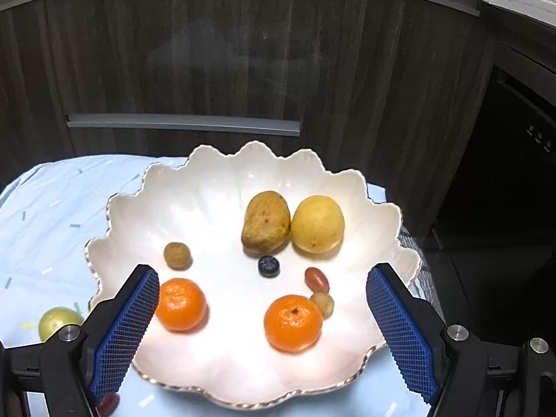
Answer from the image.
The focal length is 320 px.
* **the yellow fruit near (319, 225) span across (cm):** 5.2
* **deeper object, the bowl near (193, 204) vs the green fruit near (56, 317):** bowl
